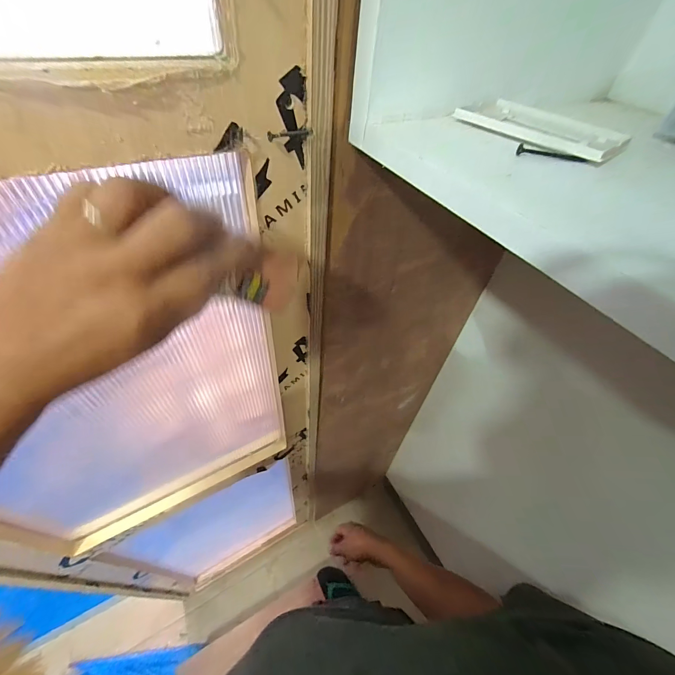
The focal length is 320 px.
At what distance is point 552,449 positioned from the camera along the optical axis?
0.646m

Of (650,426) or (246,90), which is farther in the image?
(650,426)

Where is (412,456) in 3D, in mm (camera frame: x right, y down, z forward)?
(277, 440, 1173)

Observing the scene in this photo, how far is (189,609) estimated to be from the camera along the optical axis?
3.774 feet

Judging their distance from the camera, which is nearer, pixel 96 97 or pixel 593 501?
pixel 96 97

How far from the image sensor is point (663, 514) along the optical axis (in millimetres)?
489

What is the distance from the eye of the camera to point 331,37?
0.220m

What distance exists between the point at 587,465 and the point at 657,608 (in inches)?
10.46

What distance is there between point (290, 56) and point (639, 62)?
14.58 inches

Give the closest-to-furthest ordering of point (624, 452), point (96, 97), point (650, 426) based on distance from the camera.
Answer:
point (96, 97), point (650, 426), point (624, 452)

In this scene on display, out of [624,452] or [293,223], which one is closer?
[293,223]

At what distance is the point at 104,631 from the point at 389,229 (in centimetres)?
176.1

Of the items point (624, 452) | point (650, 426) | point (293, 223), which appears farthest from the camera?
point (624, 452)

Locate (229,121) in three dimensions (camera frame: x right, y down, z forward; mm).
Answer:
(-78, -156, 230)

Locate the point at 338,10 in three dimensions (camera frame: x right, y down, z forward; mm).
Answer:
(1, -219, 213)

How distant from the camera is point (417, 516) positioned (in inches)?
50.81

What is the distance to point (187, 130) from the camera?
22.1 cm

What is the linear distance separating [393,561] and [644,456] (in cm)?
42.4

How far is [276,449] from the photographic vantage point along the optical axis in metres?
0.702

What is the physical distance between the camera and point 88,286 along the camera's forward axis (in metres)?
0.156

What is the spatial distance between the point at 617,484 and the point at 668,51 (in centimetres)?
59.8

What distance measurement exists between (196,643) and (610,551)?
1328 mm

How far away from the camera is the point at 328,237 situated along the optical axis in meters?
0.345
